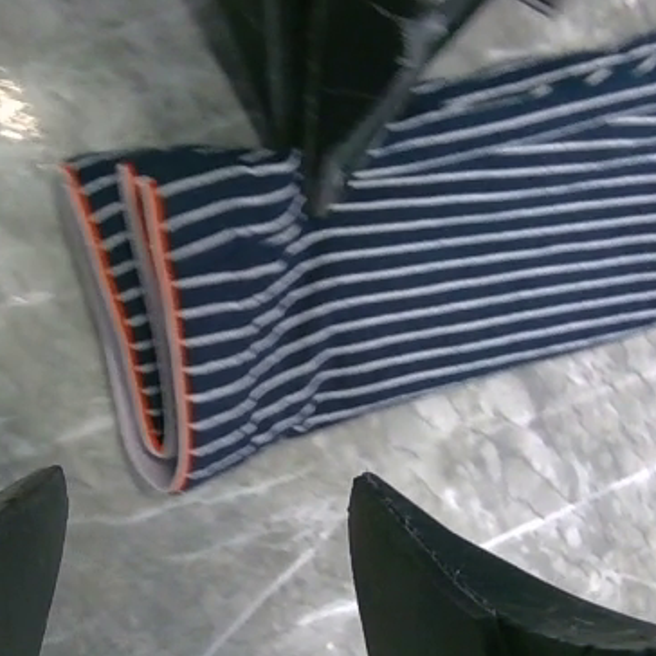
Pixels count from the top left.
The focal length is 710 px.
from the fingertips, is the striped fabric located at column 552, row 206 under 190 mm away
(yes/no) yes
